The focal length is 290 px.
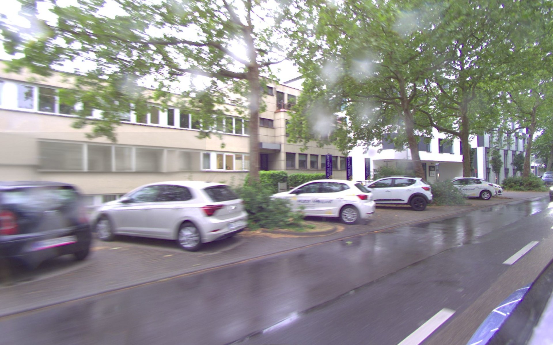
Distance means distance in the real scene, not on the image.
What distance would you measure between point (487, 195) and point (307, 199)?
50.6 feet

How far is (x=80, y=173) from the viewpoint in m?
15.7

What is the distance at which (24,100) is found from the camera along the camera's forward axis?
54.7ft

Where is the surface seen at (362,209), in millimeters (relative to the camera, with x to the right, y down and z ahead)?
(2894, 1248, 9254)

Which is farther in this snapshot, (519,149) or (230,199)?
(519,149)

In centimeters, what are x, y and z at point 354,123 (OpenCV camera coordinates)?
(546, -298, 1918)

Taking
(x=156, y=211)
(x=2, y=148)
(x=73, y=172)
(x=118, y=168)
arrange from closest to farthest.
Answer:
(x=156, y=211), (x=2, y=148), (x=73, y=172), (x=118, y=168)

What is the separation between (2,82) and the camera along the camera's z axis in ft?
45.5

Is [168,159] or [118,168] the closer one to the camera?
[118,168]

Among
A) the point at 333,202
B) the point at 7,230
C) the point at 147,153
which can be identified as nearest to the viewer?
the point at 7,230

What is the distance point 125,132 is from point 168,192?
42.1 ft

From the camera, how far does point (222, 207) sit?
244 inches

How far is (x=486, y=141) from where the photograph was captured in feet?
162

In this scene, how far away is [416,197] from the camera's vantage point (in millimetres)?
13065

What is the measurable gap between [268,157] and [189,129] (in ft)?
27.4

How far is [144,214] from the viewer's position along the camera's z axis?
6490 mm

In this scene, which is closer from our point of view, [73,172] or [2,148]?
[2,148]

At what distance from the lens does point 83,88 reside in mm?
8270

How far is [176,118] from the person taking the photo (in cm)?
1955

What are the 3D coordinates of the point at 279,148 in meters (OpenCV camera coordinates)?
(0.59, -1.76, 24.73)

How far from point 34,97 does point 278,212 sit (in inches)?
571

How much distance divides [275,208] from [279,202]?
0.67 meters

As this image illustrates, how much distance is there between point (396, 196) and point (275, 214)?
7591mm
